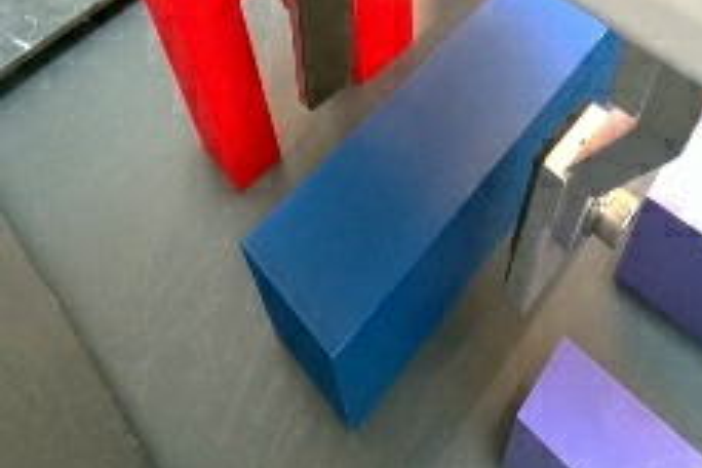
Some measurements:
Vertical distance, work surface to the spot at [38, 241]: 0.0 centimeters
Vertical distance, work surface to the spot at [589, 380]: 3.0 centimeters
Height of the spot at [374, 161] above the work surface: 3.7 centimeters
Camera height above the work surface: 13.6 centimeters
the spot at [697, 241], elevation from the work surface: 2.7 centimeters
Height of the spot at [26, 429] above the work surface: 2.6 centimeters
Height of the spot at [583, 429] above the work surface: 3.0 centimeters
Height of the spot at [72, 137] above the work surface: 0.0 centimeters
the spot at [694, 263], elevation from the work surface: 2.1 centimeters
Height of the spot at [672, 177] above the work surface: 3.0 centimeters
